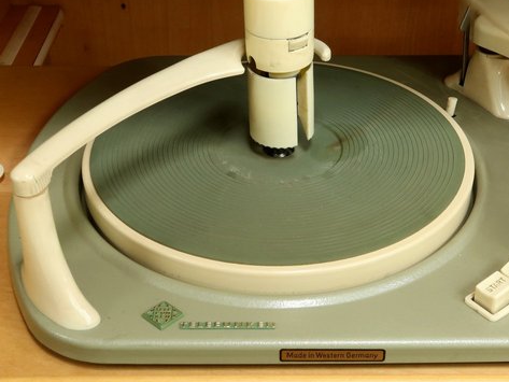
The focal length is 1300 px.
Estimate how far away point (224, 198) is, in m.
0.71
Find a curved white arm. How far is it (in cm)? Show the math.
Pixel: (62, 145)
Endpoints: (24, 283), (237, 40)
Size in pixels = sqrt((237 - 24)^2 + (283 - 40)^2) = 323 px
Physical size: about 15.9 cm
Depth = focal length * physical size / size in pixels = 1300 * 15.9 / 323 = 64.0 cm
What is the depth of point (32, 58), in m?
0.91
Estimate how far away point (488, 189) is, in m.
0.74
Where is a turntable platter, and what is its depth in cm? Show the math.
Pixel: (290, 201)
Endpoints: (86, 195), (470, 179)
Size in pixels = sqrt((470 - 86)^2 + (195 - 179)^2) = 384 px
Physical size: about 21.2 cm
Depth = focal length * physical size / size in pixels = 1300 * 21.2 / 384 = 71.8 cm
